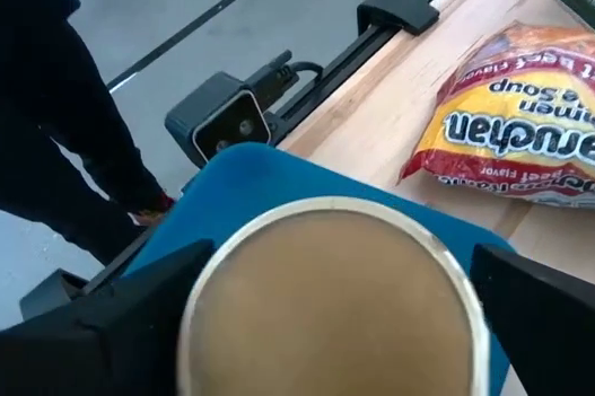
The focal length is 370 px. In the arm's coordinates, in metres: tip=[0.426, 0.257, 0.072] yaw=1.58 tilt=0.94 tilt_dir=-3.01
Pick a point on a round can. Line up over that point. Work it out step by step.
Round can: at (329, 295)
Where the gripper would land: (347, 255)
Gap right in the image ≈ -0.002 m
Gap up in the image ≈ -0.022 m
Image right, in the arm's axes = (cos(yaw), sin(yaw)) = (cos(1.58), sin(1.58)) = (-0.009, 1.000)
Image up, in the arm's axes = (-sin(yaw), cos(yaw)) = (-1.000, -0.009)
Move = gap right · image right + gap up · image up = -0.002 · (-0.009, 1.000) + (-0.022) · (-1.000, -0.009) = (0.022, -0.002) m
Goal = tip + move = (0.426, 0.257) + (0.022, -0.002) = (0.448, 0.255) m
Length of the move = √(0.022² + (-0.002)²) = 0.022 m
Already lined up (within 0.02 m)? 0.022 ≥ 0.02, so no
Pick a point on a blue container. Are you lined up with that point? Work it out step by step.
Blue container: at (253, 177)
Where the gripper would land: (347, 255)
Gap right in the image ≈ -0.038 m
Gap up in the image ≈ 0.042 m
Image right, in the arm's axes = (cos(yaw), sin(yaw)) = (cos(1.58), sin(1.58)) = (-0.009, 1.000)
Image up, in the arm's axes = (-sin(yaw), cos(yaw)) = (-1.000, -0.009)
Move = gap right · image right + gap up · image up = -0.038 · (-0.009, 1.000) + 0.042 · (-1.000, -0.009) = (-0.042, -0.038) m
Goal = tip + move = (0.426, 0.257) + (-0.042, -0.038) = (0.384, 0.219) m
Length of the move = √((-0.042)² + (-0.038)²) = 0.057 m
Lined up (within 0.02 m)? 0.057 ≥ 0.02, so no
